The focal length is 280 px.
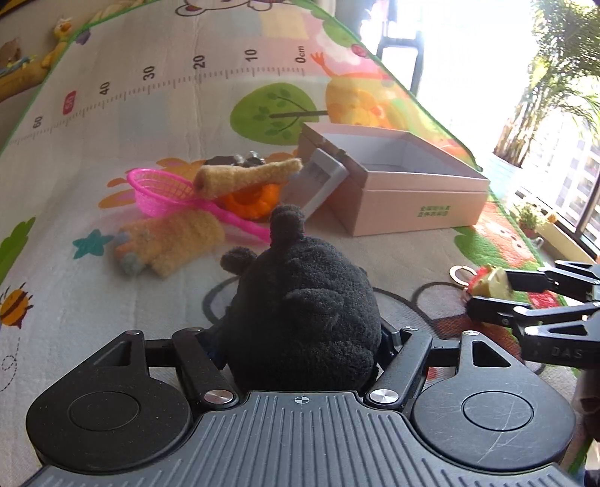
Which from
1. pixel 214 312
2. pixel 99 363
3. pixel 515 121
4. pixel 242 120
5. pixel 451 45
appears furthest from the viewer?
pixel 451 45

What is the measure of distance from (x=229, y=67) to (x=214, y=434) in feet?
1.812

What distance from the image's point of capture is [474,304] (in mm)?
172

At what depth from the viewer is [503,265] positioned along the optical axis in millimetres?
266

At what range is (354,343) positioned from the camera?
91mm

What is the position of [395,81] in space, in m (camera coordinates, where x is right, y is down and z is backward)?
(0.220, -0.385, -0.542)

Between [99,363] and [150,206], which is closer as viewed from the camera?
[99,363]

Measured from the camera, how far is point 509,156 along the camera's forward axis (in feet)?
4.550

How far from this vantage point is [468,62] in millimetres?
1799

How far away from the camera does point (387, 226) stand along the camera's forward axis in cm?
27.6

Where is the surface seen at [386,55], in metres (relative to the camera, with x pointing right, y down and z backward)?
(0.996, -2.225, -2.583)

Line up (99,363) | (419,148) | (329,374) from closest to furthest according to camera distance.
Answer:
1. (99,363)
2. (329,374)
3. (419,148)

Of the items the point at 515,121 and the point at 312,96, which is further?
the point at 515,121

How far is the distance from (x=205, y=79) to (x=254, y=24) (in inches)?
6.72

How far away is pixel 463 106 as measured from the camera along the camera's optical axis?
2082mm

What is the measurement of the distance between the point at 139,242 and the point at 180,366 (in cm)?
16.5

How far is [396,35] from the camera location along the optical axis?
2263 mm

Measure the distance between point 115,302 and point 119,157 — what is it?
36.8cm

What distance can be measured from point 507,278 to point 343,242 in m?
0.158

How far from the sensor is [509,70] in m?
1.413

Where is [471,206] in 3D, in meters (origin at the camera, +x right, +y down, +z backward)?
(0.213, -0.052, -0.302)

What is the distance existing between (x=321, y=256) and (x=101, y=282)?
18.2 cm

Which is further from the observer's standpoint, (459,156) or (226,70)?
(459,156)
